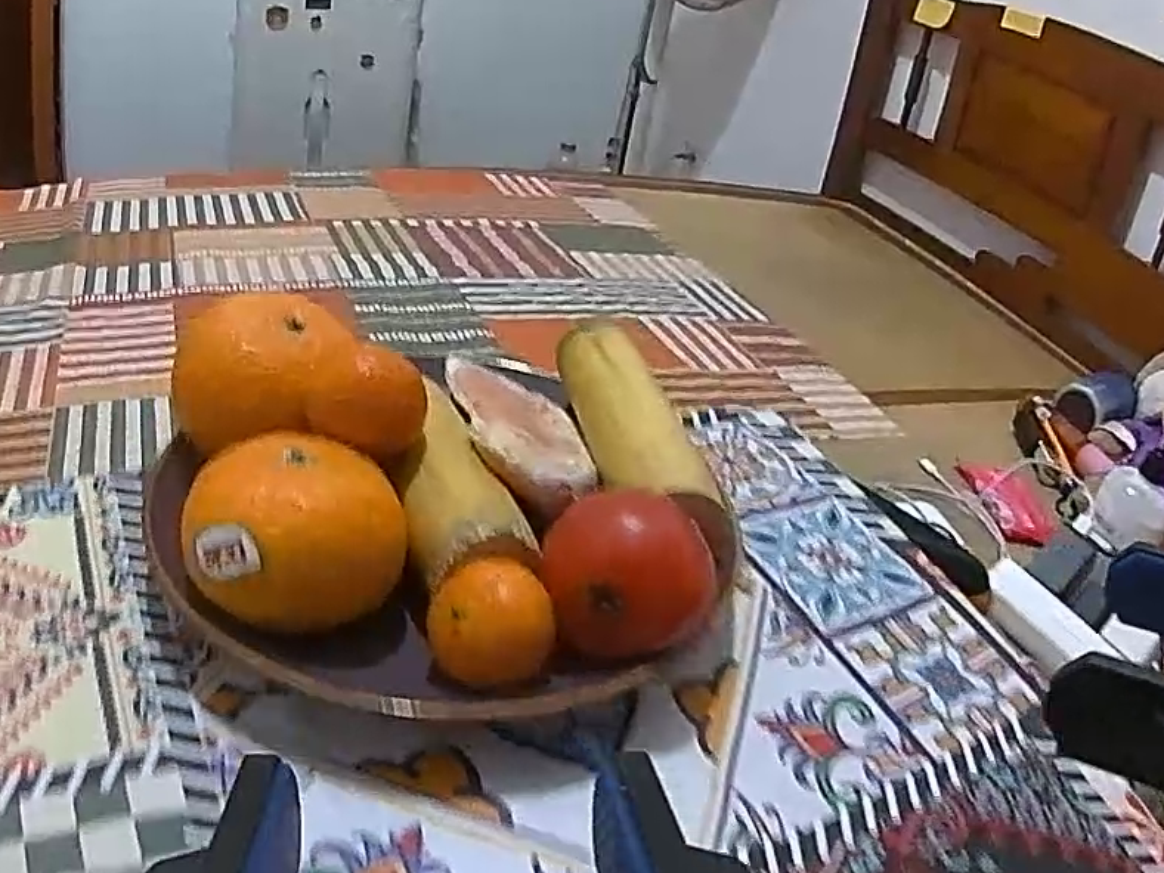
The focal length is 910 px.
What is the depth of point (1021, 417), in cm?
89.1
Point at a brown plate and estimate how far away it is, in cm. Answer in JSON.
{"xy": [362, 666], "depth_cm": 24.7}
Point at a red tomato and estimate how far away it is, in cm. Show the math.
Position in the image: (625, 560)
Edge pixels: (604, 493), (652, 653)
Span in pixels = sqrt((652 - 604)^2 + (653 - 493)^2) = 167 px
Physical span ≈ 4.5 cm
Depth = focal length * physical span / span in pixels = 910 * 4.5 / 167 = 24.5 cm
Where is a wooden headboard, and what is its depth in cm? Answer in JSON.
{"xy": [1126, 173], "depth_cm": 99.7}
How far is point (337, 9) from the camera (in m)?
1.50
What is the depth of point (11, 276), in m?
0.90
